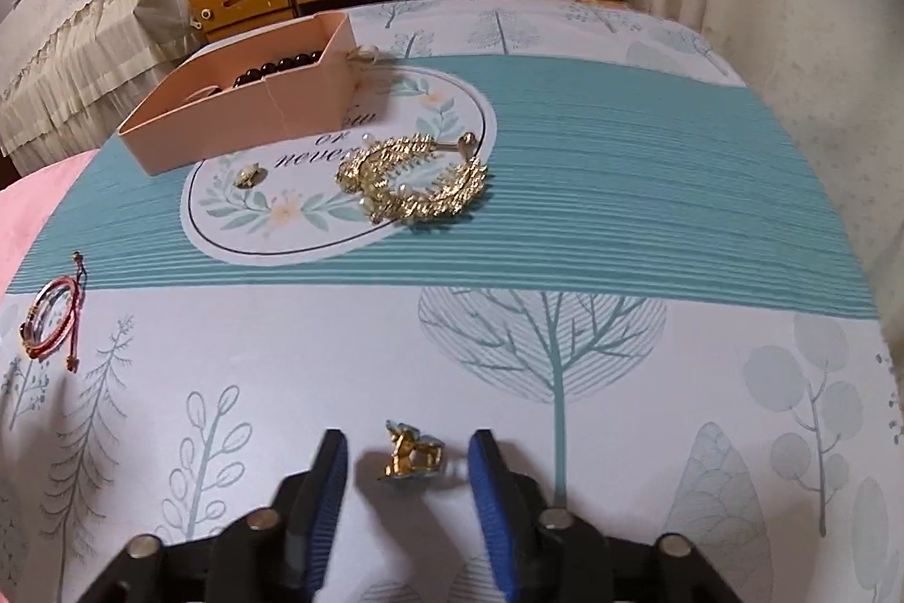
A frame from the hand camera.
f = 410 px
Q: Do you know how wide the small gold charm is (millimetres)? Digits only.
A: 15
Q: What's the range from the camera to the tablecloth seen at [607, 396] (millimetres)? Digits only.
A: 130
